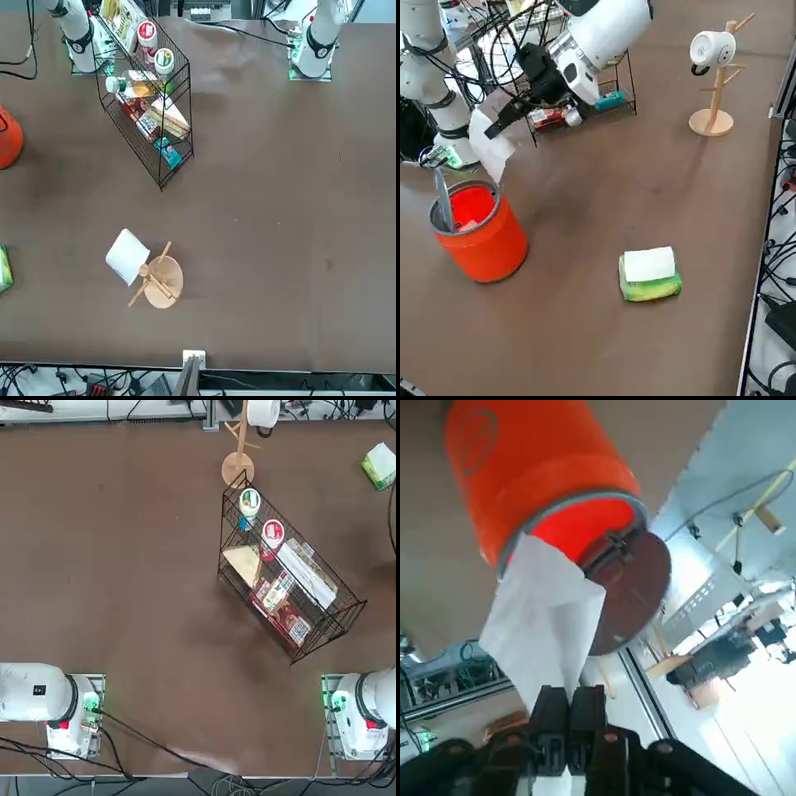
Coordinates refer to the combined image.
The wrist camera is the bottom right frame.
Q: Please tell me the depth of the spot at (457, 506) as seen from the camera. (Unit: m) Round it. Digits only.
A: 0.46
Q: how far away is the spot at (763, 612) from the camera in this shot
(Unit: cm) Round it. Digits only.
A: 226
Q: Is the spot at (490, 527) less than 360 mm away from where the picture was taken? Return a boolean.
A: true
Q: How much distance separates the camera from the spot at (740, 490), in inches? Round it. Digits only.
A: 90
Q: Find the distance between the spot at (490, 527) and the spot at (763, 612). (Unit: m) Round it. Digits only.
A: 2.36
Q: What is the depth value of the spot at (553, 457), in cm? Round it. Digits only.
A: 26
